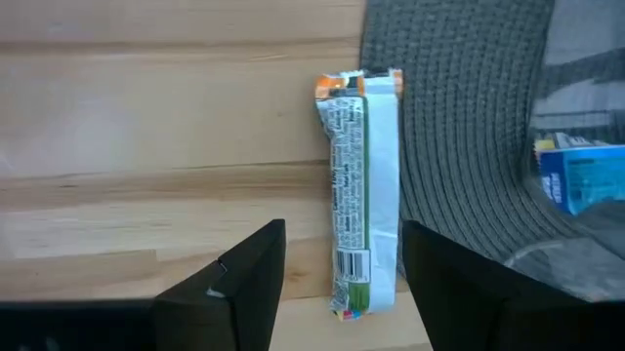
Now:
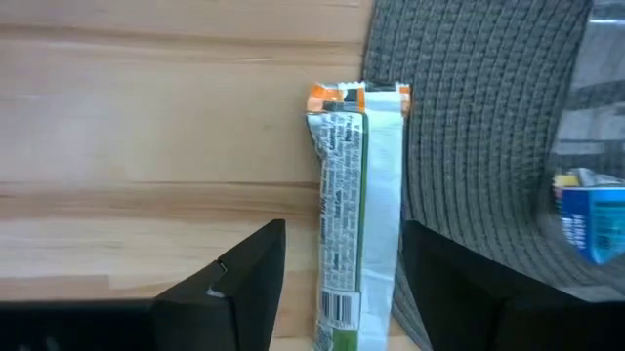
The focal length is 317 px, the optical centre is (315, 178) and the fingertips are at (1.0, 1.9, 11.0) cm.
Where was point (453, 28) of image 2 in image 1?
[437, 18]
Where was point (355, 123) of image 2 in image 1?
[357, 105]
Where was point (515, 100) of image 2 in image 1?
[495, 77]
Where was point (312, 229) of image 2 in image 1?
[326, 200]
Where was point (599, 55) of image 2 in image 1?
[569, 32]
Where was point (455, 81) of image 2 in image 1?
[441, 64]
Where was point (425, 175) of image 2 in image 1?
[420, 148]
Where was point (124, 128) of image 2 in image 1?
[161, 123]
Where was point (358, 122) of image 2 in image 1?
[359, 104]
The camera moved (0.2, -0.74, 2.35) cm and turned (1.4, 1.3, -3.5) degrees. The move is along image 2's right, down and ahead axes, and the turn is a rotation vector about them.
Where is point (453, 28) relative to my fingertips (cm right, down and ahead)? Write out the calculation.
Match in image 1: (437, 18)
Lens distortion: small
Corrected for the turn = (437, 18) rotated by (-1.4, -1.3, 3.5) degrees = (437, 36)
Shift in x = 437 - 453 = -16 px
Pixels from centre = 437 - 315 = 122 px
Depth = (focal length * move right - pixels from centre * move ahead) / shift = (317 * 0.2 - 122 * 2.35) / (-16) = (63.4 - 286.7) / (-16) = -223.3 / (-16) = 14.0 cm
Right of the camera = (x - centre x) * depth / focal length = (453 - 315) * 14.0 / 317 = 6.1 cm
Down from the camera = (y - centre y) * depth / focal length = (28 - 178) * 14.0 / 317 = -6.6 cm
From the fingertips = (right, down, depth) - fingertips = (6.1, -6.6, 14.0) - (1.0, 1.9, 11.0) = (5.1, -8.5, 3.0) cm
Between the fingers? no
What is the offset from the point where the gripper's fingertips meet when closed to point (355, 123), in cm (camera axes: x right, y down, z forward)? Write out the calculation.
Match in image 1: (357, 105)
Lens distortion: small
Corrected for the turn = (357, 105) rotated by (-1.4, -1.3, 3.5) degrees = (354, 116)
Shift in y = 116 - 123 = -7 px, too small to triangulate
Depth ~ 11.2 cm
Right of the camera = (x - centre x) * depth / focal length = (355 - 315) * 11.2 / 317 = 1.4 cm
Down from the camera = (y - centre y) * depth / focal length = (123 - 178) * 11.2 / 317 = -1.9 cm
From the fingertips = (right, down, depth) - fingertips = (1.4, -1.9, 11.2) - (1.0, 1.9, 11.0) = (0.4, -3.8, 0.2) cm
Between the fingers? no
